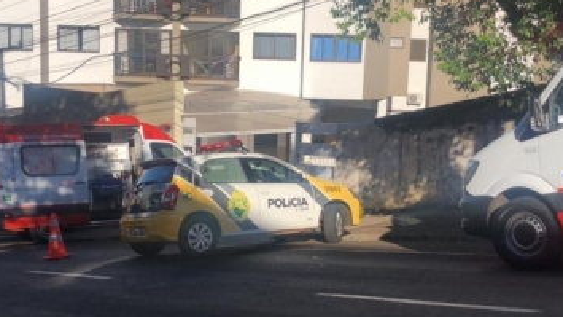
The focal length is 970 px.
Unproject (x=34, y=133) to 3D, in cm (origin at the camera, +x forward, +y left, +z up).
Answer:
(2191, 560, 58)

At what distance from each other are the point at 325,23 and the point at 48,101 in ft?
38.0

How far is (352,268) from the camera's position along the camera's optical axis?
1195cm

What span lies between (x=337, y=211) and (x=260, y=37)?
2483 centimetres

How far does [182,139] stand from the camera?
114 ft

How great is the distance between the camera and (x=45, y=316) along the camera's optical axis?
386 inches

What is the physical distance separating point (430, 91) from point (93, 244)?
26362 mm

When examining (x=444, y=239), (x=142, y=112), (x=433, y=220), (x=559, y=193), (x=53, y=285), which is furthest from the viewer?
(x=142, y=112)

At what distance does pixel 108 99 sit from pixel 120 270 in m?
25.4

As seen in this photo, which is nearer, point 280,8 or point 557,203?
point 557,203

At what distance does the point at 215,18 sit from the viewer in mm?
39836

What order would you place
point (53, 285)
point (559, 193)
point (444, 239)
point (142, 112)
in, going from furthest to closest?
1. point (142, 112)
2. point (444, 239)
3. point (53, 285)
4. point (559, 193)

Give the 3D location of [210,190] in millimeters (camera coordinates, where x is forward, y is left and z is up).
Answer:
(14460, 1059, -476)

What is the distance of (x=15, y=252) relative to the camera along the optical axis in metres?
19.5

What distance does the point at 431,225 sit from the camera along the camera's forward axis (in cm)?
1717

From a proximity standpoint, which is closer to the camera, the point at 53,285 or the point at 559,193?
the point at 559,193

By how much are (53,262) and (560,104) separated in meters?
9.16

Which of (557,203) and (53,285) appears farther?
(53,285)

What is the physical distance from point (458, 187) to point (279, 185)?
19.4 feet

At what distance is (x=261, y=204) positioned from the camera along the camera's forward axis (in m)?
14.8

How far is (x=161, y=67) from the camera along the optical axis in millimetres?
40042

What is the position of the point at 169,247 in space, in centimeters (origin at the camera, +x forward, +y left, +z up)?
(1669, 194, -154)

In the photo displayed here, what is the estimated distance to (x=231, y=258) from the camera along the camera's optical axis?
555 inches
